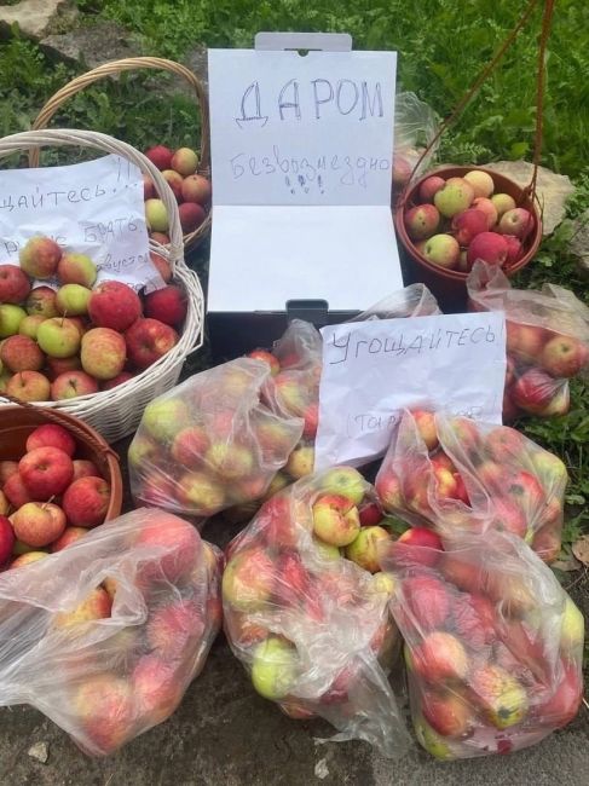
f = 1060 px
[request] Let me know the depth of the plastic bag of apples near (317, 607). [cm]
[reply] Approximately 121.1 cm.
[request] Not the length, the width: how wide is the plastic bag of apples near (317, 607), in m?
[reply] Approximately 0.195 m.
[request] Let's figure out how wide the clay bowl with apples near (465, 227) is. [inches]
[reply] Approximately 8.5 in.
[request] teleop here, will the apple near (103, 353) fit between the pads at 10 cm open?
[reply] Yes.
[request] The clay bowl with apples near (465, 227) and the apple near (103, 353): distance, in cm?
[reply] Approximately 58.2 cm.
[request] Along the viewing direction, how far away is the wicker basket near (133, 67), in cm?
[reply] Approximately 148.8 cm.
